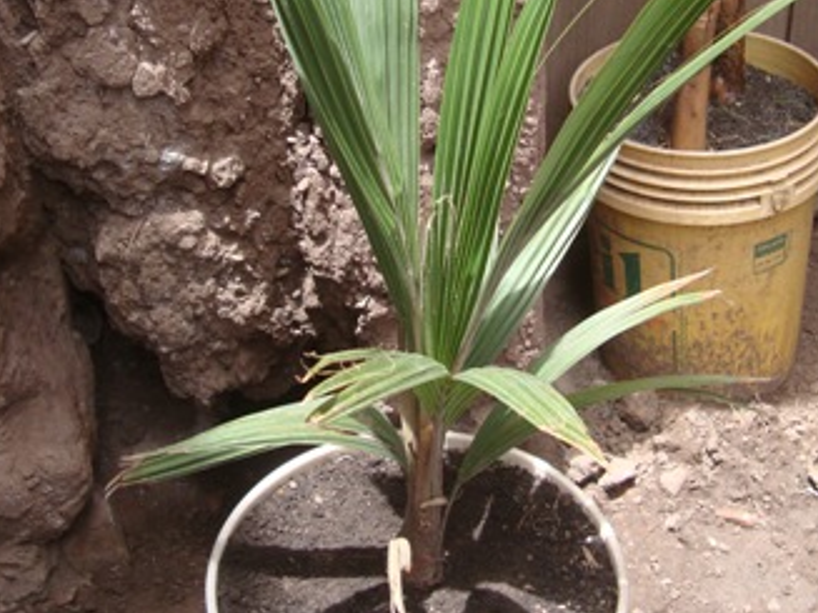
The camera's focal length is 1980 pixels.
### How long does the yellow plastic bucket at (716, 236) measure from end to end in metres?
0.38

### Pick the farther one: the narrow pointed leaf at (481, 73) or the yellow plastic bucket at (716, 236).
yellow plastic bucket

